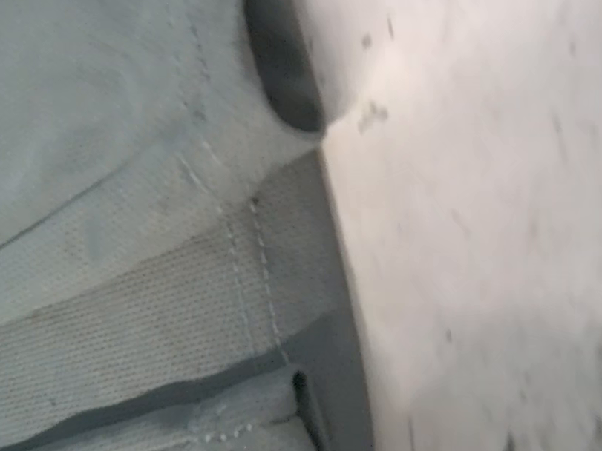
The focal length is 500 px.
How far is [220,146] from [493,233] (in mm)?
52

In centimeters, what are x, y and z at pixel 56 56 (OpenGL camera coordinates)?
(-5.2, 3.3, -11.5)

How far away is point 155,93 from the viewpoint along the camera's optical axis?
0.340ft

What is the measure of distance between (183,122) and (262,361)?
46mm

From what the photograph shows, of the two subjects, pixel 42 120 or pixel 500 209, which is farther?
pixel 42 120

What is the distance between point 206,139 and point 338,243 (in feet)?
0.102

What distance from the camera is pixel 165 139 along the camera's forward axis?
3.98 inches

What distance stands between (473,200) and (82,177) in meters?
0.078

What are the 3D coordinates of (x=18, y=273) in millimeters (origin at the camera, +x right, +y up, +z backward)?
(-61, -11, -111)

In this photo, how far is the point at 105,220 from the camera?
10.3cm

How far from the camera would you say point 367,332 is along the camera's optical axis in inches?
3.65

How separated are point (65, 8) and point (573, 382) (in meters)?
0.121

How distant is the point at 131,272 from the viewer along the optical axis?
104 mm

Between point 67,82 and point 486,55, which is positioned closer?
point 486,55

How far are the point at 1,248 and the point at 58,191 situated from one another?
0.063ft

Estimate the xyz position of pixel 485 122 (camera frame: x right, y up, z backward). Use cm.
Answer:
(3.3, 1.6, -8.9)

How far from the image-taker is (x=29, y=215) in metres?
0.111

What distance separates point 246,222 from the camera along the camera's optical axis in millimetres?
99

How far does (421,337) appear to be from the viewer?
89 millimetres

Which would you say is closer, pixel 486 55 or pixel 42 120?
pixel 486 55

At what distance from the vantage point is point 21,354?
112 mm
